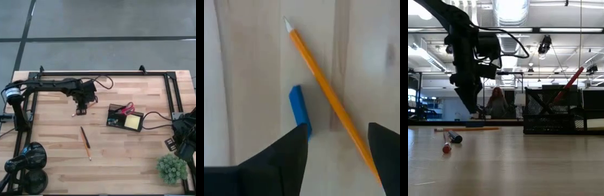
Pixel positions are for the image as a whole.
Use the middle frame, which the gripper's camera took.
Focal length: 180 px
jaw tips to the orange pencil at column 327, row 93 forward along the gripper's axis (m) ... 0.05
